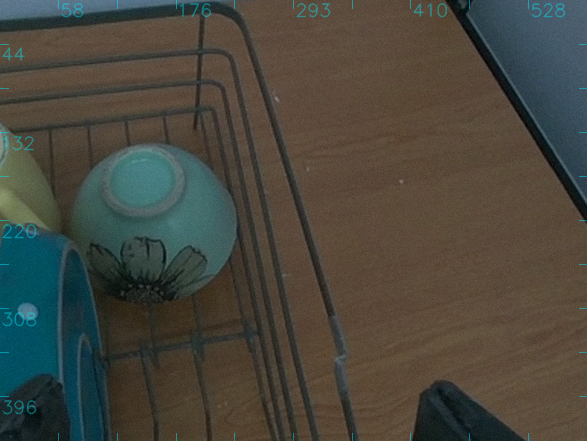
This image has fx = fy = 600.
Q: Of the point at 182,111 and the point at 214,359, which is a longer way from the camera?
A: It would be the point at 182,111.
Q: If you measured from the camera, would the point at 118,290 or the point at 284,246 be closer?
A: The point at 118,290 is closer to the camera.
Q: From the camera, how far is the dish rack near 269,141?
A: I'd say 19.9 in.
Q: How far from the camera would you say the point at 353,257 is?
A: I'd say 18.1 in.
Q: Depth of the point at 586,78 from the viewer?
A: Roughly 21.7 in from the viewpoint.
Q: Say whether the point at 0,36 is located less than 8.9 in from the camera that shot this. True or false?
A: False.
